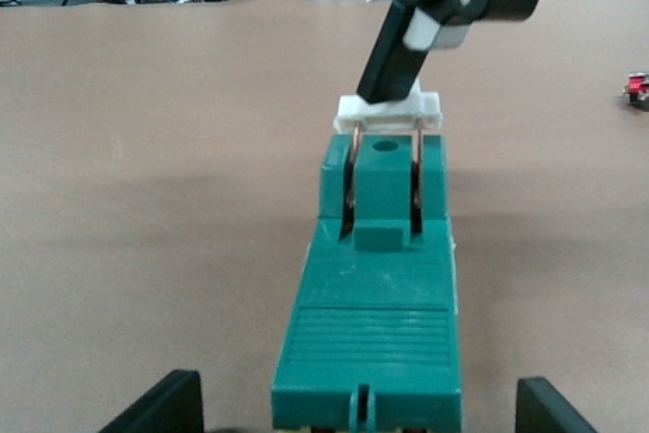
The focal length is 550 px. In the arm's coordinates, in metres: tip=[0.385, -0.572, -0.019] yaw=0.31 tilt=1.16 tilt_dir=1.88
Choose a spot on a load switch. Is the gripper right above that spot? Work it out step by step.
Load switch: pixel (372, 332)
Going straight down, the gripper lands at: (362, 396)
Offset right in the picture ~ 0.005 m
Offset up in the picture ~ -0.015 m (measured in the arm's xy plane; from this camera angle, the point appears above the landing spot)
Picture right, in the arm's axes = (cos(yaw), sin(yaw)) = (cos(0.31), sin(0.31)) = (0.952, 0.305)
Picture up, in the arm's axes = (-sin(yaw), cos(yaw)) = (-0.305, 0.952)
Move = offset right * picture right + offset up * picture up = 0.005 * (0.952, 0.305) + (-0.015) * (-0.305, 0.952) = (0.009, -0.013) m
Target = tip + move = (0.385, -0.572) + (0.009, -0.013) = (0.394, -0.585) m
Distance to move = sqrt(0.009**2 + (-0.013)**2) = 0.016 m
Lined up (within 0.02 m)? 0.016 < 0.02, so yes
